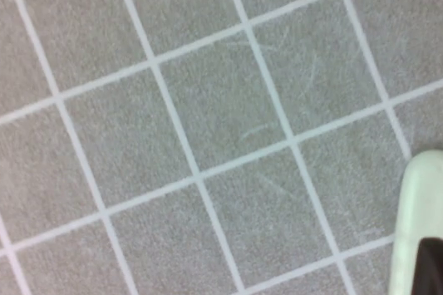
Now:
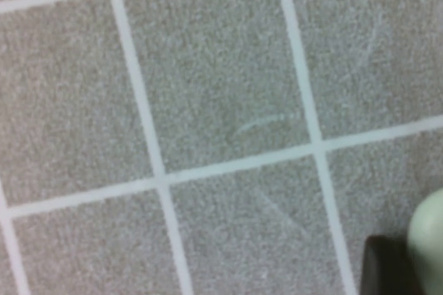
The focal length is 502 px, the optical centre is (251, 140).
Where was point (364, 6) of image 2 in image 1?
[305, 51]
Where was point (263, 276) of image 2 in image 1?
[270, 228]
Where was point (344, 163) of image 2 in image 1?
[309, 148]
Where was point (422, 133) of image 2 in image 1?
[354, 122]
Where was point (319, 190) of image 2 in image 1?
[297, 167]
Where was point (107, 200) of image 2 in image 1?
[166, 195]
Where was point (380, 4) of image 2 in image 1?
[314, 49]
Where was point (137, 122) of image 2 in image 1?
[178, 143]
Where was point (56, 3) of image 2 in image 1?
[121, 79]
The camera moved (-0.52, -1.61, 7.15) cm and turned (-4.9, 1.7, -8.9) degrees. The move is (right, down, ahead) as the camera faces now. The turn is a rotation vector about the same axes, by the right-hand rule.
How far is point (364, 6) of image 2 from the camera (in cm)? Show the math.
Match in image 1: (305, 51)
Lens distortion: small
With the camera's turn undone = (305, 51) rotated by (4.9, -1.7, 8.9) degrees = (308, 15)
Shift in x = 308 − 364 = -56 px
Pixels from centre = 308 − 251 = 57 px
Depth = (focal length × move right − pixels from centre × move ahead) / shift = (502 × (-0.52) − 57 × 7.15) / (-56) = (-261.04 − 407.55) / (-56) = -668.59 / (-56) = 11.9 cm
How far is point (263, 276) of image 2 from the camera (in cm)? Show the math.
Match in image 1: (270, 228)
Lens distortion: small
With the camera's turn undone = (270, 228) rotated by (4.9, -1.7, 8.9) degrees = (245, 185)
Shift in y = 185 − 276 = -91 px
Pixels from centre = 185 − 140 = 45 px
Depth = (focal length × move down − pixels from centre × move ahead) / shift = (502 × (-1.61) − 45 × 7.15) / (-91) = (-808.22 − 321.75) / (-91) = -1129.97 / (-91) = 12.4 cm
